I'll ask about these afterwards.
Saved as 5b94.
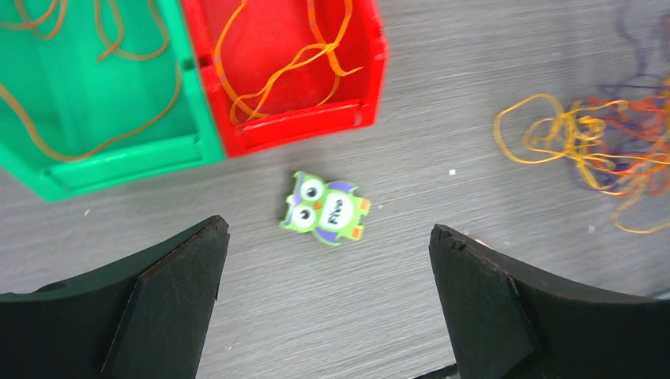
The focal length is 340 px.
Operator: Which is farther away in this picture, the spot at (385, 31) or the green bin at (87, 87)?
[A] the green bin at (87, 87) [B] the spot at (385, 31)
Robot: [B] the spot at (385, 31)
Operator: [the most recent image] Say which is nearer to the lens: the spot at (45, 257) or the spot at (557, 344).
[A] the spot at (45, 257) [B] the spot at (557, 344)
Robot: [B] the spot at (557, 344)
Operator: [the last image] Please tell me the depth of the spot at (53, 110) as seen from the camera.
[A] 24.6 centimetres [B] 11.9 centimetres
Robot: [A] 24.6 centimetres
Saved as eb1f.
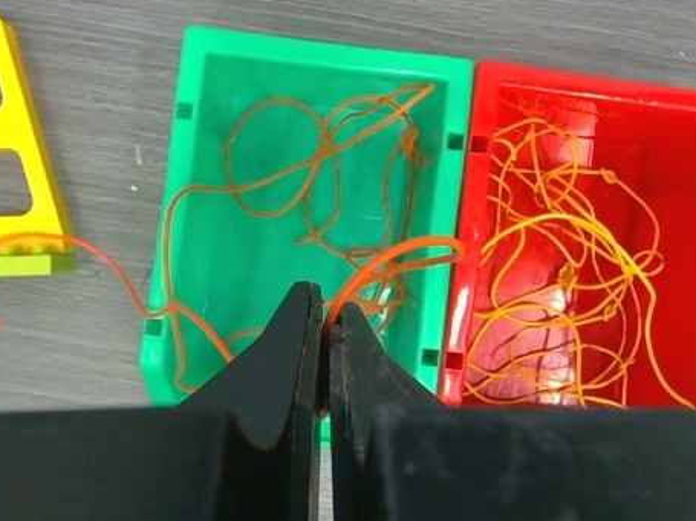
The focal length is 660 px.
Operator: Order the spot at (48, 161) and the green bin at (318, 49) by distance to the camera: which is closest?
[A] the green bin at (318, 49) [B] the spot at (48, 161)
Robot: [A] the green bin at (318, 49)
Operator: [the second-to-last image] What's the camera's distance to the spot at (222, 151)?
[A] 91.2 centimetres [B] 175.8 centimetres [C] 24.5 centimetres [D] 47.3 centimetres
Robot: [C] 24.5 centimetres
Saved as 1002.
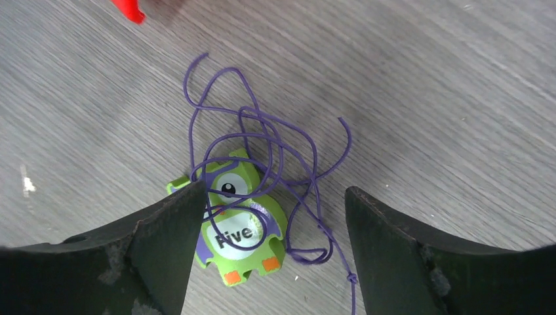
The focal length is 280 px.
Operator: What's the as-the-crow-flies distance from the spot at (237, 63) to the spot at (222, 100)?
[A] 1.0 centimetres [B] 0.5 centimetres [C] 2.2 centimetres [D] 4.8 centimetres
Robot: [C] 2.2 centimetres
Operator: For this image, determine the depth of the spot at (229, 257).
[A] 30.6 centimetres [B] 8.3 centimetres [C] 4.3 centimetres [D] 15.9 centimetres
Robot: [D] 15.9 centimetres
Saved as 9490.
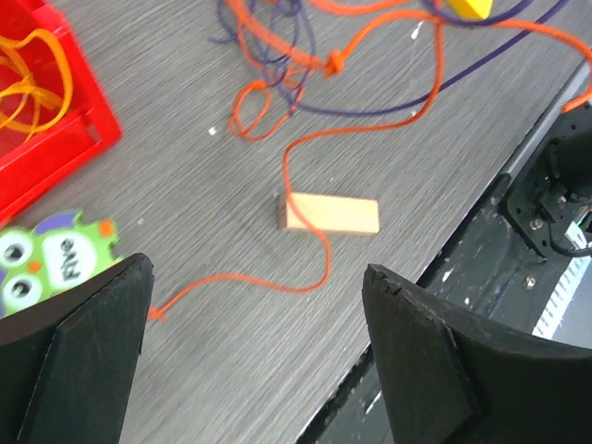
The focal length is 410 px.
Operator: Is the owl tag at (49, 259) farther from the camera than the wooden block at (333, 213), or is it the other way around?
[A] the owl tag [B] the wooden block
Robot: [B] the wooden block
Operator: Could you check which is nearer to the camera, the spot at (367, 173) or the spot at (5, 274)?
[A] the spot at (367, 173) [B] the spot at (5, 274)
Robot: [B] the spot at (5, 274)
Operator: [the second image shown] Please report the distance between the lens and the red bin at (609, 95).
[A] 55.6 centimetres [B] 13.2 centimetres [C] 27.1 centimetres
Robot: [C] 27.1 centimetres
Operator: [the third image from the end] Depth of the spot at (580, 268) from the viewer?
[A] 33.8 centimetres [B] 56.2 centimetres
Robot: [A] 33.8 centimetres
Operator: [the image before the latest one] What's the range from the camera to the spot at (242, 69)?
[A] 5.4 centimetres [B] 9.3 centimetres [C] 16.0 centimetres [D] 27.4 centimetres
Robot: [C] 16.0 centimetres
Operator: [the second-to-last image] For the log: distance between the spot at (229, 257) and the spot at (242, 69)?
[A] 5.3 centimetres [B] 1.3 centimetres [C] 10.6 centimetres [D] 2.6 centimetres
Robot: [C] 10.6 centimetres
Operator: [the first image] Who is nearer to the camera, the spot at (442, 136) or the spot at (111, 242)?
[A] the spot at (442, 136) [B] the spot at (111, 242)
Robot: [B] the spot at (111, 242)
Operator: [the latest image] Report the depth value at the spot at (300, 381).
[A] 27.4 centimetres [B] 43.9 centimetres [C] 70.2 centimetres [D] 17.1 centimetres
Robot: [A] 27.4 centimetres
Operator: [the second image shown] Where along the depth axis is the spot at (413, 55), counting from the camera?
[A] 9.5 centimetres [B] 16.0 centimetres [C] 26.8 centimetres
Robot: [C] 26.8 centimetres
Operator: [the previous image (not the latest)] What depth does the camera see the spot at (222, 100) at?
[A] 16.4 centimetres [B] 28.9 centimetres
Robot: [A] 16.4 centimetres
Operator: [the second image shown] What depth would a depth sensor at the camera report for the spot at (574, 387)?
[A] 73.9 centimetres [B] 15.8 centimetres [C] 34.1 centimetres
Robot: [C] 34.1 centimetres
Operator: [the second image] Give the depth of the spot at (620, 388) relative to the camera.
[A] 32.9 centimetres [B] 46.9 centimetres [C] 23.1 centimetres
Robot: [A] 32.9 centimetres
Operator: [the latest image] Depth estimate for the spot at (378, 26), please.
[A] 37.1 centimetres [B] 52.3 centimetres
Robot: [A] 37.1 centimetres
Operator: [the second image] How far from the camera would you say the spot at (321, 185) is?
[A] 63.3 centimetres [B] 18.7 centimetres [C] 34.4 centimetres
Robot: [C] 34.4 centimetres
